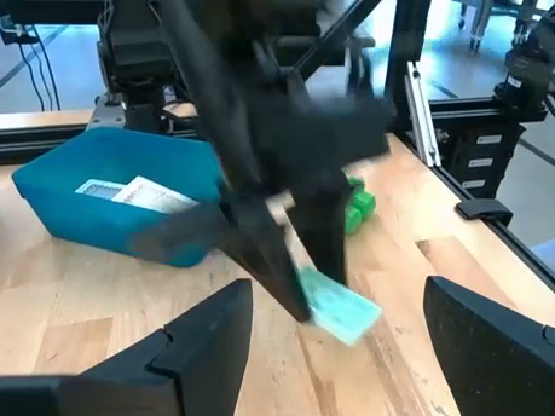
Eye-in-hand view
With sorted(objs, key=lambda o: -o.x), would the green block at (364, 201) appear before or after a detection at the image's centre column?

before

Would cropping away the right half of this picture keep the teal bin at (111, 155) in view?

yes

To get the green block at (364, 201) centred in the shot as soon as possible, should the camera turn left or right?

right

